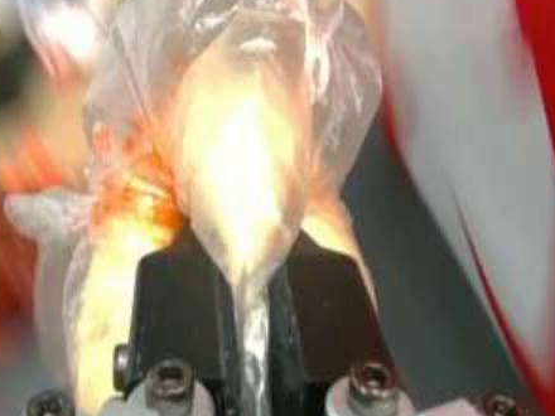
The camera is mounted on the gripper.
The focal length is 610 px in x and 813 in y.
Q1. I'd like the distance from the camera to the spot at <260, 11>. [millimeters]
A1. approx. 134 mm

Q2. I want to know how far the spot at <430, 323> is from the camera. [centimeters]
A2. approx. 25.4 cm

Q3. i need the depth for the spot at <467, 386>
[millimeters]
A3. approx. 233 mm

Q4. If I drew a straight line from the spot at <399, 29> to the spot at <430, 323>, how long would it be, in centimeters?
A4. approx. 8.7 cm

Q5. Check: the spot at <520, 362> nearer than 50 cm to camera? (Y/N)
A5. Y

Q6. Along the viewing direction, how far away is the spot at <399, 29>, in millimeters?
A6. approx. 247 mm

